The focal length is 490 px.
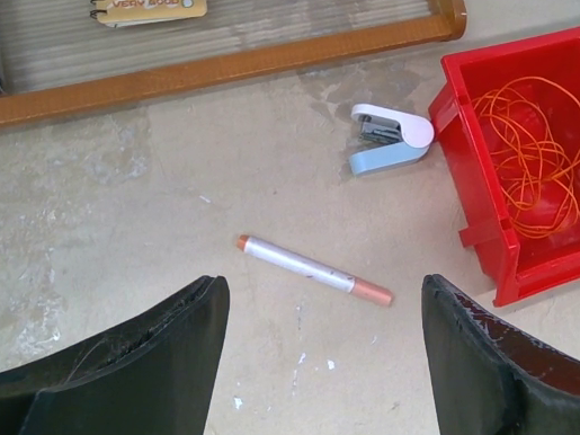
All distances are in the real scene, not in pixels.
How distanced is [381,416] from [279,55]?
0.935 ft

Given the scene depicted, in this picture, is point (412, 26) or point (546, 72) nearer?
point (546, 72)

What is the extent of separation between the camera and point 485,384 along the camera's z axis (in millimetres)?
80

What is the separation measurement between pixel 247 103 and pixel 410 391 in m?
0.26

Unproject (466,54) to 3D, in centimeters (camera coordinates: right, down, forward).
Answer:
(12.4, -11.4, 32.2)

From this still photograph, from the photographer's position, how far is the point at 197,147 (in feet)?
1.28

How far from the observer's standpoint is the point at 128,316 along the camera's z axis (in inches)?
14.47

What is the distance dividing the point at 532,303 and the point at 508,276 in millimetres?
75

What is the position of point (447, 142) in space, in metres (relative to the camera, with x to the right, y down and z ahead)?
(0.125, -0.059, 0.369)

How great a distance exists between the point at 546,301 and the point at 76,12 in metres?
0.45

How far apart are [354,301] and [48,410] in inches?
12.60

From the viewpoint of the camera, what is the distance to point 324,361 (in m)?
0.36

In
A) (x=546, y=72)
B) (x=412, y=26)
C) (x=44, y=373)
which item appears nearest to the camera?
(x=44, y=373)

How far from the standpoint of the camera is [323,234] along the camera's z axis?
0.38 metres

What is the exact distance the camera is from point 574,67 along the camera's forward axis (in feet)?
1.11

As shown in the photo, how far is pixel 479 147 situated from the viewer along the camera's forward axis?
0.31m

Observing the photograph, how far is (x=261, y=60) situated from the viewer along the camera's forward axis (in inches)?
14.91

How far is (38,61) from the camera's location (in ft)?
1.31

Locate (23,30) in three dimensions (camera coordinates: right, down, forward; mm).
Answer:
(-209, -147, 403)

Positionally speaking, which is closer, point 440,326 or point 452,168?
point 440,326

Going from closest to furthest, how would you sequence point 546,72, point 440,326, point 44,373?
point 44,373
point 440,326
point 546,72

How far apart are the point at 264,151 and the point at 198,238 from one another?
0.08 m
